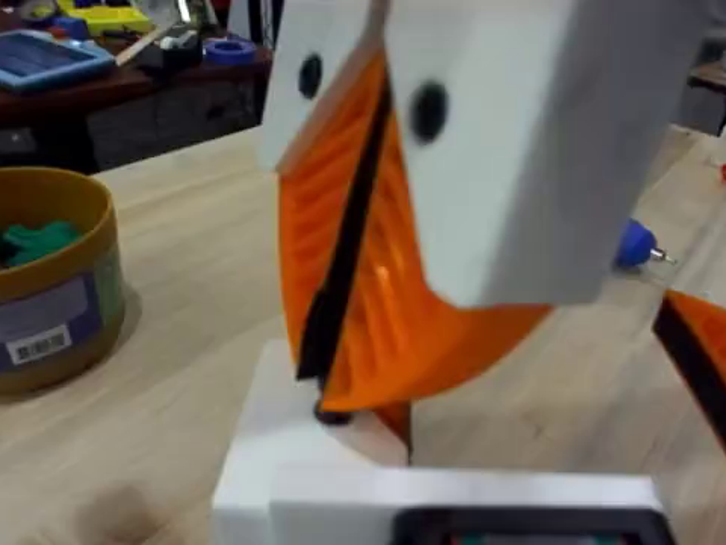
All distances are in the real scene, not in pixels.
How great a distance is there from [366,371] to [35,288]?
0.260 meters

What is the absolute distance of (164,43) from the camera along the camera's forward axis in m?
1.189

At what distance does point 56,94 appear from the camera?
41.03 inches

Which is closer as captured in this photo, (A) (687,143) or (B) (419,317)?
(B) (419,317)

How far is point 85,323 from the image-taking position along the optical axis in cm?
35.8

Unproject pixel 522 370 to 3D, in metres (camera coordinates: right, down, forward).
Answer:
(0.117, 0.072, 0.396)

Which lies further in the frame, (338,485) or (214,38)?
(214,38)

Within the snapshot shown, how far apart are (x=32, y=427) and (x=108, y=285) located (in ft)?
0.308

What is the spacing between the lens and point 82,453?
0.329 metres

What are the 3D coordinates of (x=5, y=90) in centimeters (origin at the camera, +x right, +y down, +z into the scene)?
(-62.0, -31.7, 101.2)

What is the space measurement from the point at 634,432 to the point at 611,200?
308 mm

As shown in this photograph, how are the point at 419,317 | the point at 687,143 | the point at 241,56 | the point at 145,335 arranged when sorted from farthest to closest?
1. the point at 241,56
2. the point at 687,143
3. the point at 145,335
4. the point at 419,317

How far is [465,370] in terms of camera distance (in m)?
0.127

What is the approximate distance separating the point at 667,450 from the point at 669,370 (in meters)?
0.080

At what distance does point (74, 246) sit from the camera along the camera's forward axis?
0.329 meters

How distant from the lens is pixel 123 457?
327mm

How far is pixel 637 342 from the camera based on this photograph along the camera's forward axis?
0.424 m

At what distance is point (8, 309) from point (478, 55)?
12.48 inches

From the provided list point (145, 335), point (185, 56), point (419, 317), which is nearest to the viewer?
point (419, 317)

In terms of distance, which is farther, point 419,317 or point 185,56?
point 185,56

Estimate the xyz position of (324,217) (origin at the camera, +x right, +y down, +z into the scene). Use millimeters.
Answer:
(-11, -16, 159)

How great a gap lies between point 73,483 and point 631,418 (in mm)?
344

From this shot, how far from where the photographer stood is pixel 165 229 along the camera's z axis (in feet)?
1.744
